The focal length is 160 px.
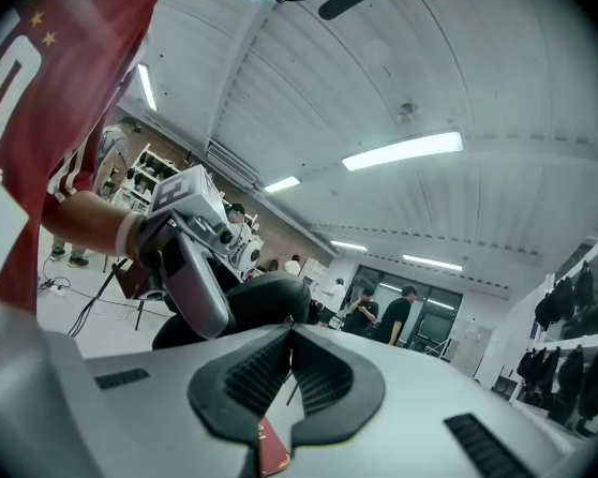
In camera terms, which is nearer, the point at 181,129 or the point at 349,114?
the point at 349,114

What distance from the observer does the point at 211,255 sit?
6.41 inches

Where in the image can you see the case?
(250, 297)

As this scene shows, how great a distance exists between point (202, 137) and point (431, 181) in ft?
14.536

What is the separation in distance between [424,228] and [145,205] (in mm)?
5436

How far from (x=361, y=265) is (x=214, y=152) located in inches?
204.91

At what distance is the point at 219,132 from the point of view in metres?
2.783

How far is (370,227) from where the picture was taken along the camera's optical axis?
3.648 metres

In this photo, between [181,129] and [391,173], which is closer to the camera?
[391,173]

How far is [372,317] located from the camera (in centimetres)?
241.3

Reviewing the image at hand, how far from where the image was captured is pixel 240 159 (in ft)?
11.380

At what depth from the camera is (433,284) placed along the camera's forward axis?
11.434 ft

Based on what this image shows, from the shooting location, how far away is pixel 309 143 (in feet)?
7.176

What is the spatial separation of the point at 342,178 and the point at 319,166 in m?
0.424

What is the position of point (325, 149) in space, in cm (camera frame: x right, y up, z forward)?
(38.2, 129.3, 216.8)

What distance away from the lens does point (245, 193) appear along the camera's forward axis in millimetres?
4409

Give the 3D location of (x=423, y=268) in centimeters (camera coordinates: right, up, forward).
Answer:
(347.5, -78.8, 382.7)

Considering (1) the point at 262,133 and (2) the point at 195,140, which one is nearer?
(1) the point at 262,133
